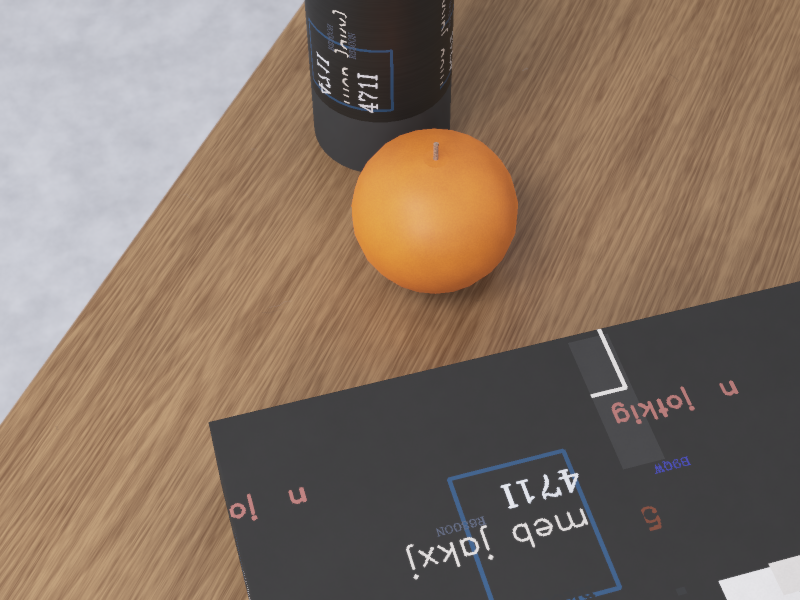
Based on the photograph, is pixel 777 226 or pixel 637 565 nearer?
pixel 637 565

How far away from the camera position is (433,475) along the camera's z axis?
612 millimetres

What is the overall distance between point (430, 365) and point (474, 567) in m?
0.148

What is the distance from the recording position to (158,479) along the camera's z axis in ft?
2.209

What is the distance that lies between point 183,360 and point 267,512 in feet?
0.450

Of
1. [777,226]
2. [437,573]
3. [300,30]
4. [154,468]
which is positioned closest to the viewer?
[437,573]

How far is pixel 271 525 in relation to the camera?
59.8cm

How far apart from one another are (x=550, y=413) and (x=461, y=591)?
0.094 metres

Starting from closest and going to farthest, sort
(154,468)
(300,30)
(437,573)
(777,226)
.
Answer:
(437,573) → (154,468) → (777,226) → (300,30)

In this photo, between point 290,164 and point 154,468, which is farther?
point 290,164

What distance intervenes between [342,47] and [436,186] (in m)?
0.093

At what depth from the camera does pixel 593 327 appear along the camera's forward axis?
2.378 ft

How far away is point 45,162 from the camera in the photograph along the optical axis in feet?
6.777

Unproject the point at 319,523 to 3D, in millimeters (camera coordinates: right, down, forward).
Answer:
(-33, 92, 598)

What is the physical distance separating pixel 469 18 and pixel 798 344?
315 millimetres

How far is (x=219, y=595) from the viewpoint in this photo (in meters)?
0.637

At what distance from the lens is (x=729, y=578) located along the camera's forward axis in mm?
582

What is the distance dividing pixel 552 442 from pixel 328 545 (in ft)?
0.349

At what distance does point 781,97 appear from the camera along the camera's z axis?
822 millimetres

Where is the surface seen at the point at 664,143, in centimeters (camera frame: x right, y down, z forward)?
(14.6, -8.6, 80.1)

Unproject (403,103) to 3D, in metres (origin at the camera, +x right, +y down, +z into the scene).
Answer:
(0.002, -0.101, 0.749)

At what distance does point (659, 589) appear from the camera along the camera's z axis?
1.900 feet
